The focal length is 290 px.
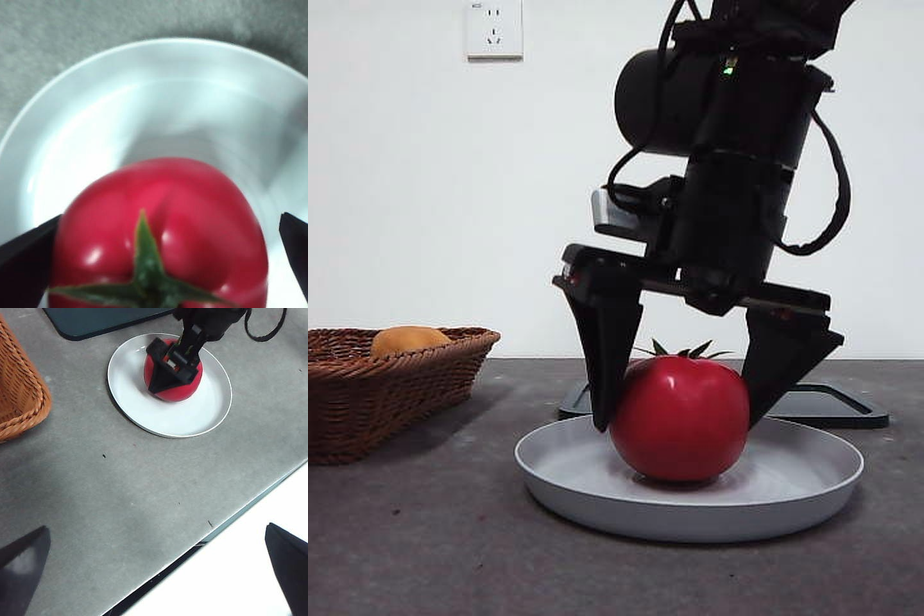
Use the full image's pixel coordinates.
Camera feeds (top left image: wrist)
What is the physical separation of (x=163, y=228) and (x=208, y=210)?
0.014 metres

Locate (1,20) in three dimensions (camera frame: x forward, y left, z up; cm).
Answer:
(15.1, 7.7, 6.8)

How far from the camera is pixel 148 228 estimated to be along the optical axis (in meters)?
0.075

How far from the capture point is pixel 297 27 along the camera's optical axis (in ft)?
0.404

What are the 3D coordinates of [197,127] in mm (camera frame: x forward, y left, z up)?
(134, -20, 12)

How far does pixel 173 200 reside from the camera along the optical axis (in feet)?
0.264

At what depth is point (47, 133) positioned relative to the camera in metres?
0.144

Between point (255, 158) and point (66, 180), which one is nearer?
point (255, 158)

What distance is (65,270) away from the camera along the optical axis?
0.081 meters

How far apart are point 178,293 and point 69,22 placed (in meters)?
0.130

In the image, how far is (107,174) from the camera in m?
0.096

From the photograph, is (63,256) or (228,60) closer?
(63,256)

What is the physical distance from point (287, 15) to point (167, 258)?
11.4 centimetres

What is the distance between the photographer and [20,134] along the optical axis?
14.0 cm

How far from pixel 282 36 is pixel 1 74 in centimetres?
13.9

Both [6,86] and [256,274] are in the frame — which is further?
[6,86]

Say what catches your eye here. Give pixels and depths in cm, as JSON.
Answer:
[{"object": "plate", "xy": [156, 83], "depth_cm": 13.2}, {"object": "tomato", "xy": [161, 225], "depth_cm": 7.7}]

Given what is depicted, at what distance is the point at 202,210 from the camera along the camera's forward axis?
8.0cm
